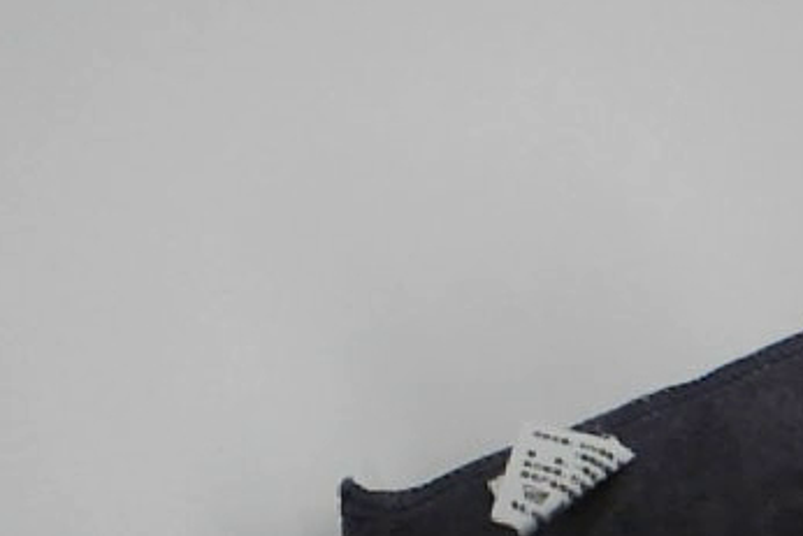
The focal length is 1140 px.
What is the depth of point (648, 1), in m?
0.304
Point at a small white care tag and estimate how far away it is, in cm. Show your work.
Pixel: (558, 462)
Opposite edges: (493, 506), (589, 434)
Span in the image = sqrt((589 - 493)^2 + (506 - 434)^2) = 120 px
Real span ≈ 2.3 cm
Depth = focal length * real span / span in the image = 1140 * 2.3 / 120 = 21.9 cm
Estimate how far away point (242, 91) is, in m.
0.298
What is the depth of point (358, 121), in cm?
28.7
